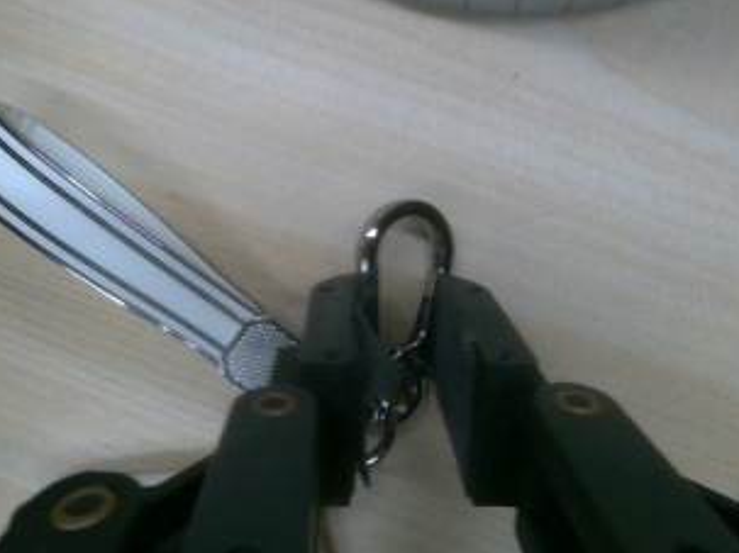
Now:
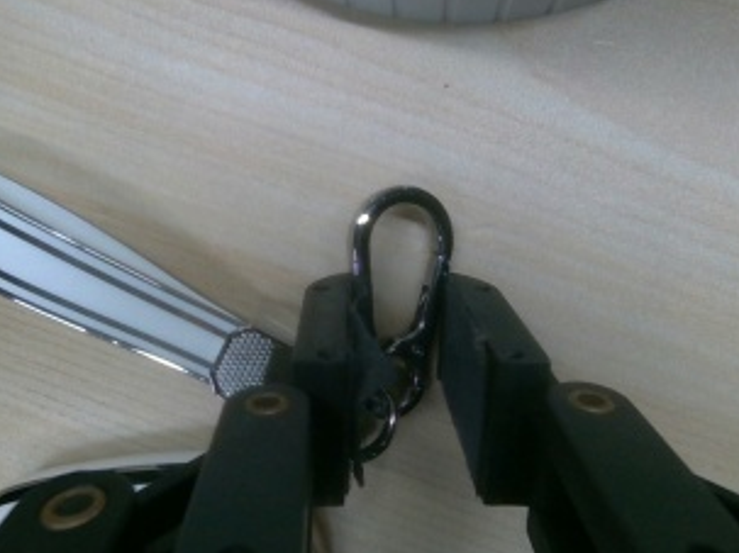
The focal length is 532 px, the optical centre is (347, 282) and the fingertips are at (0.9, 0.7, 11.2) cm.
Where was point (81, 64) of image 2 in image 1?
[150, 53]
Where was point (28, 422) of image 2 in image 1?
[89, 407]
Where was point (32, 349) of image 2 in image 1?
[95, 333]
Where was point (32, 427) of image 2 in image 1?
[94, 410]
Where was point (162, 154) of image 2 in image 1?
[227, 142]
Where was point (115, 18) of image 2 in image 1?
[186, 7]
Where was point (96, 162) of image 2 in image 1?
[161, 148]
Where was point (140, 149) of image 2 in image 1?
[205, 137]
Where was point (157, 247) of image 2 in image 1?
[196, 230]
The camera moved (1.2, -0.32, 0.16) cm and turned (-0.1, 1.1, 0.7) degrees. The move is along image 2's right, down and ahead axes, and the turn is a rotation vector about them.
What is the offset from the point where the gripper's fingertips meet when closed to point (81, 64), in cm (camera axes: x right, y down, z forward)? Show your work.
In image 1: (150, 53)
Lens distortion: small
Corrected for the turn = (150, 53) rotated by (0.1, -1.1, -0.7) degrees = (135, 53)
Disparity in x = 135 - 81 = 54 px
Pixels from centre = 135 - 347 = -212 px
Depth = (focal length · move right - pixels from centre · move ahead) / disparity = (532 · 1.2 - (-212) · 0.16) / 54 = (638.4 - (-33.92)) / 54 = 672.32 / 54 = 12.5 cm
Right of the camera = (x - centre x) · depth / focal length = (81 - 347) · 12.5 / 532 = -6.2 cm
Down from the camera = (y - centre y) · depth / focal length = (64 - 282) · 12.5 / 532 = -5.1 cm
From the fingertips = (right, down, depth) - fingertips = (-6.2, -5.1, 12.5) - (0.9, 0.7, 11.2) = (-7.1, -5.8, 1.3) cm
Between the fingers? no
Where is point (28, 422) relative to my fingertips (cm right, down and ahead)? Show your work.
In image 1: (89, 407)
Lens distortion: small
Corrected for the turn = (89, 407) rotated by (0.1, -1.1, -0.7) degrees = (78, 410)
Disparity in x = 78 - 28 = 50 px
Pixels from centre = 78 - 347 = -269 px
Depth = (focal length · move right - pixels from centre · move ahead) / disparity = (532 · 1.2 - (-269) · 0.16) / 50 = (638.4 - (-43.04)) / 50 = 681.44 / 50 = 13.6 cm
Right of the camera = (x - centre x) · depth / focal length = (28 - 347) · 13.6 / 532 = -8.2 cm
Down from the camera = (y - centre y) · depth / focal length = (422 - 282) · 13.6 / 532 = 3.6 cm
From the fingertips = (right, down, depth) - fingertips = (-8.2, 3.6, 13.6) - (0.9, 0.7, 11.2) = (-9.1, 2.9, 2.4) cm
Between the fingers? no
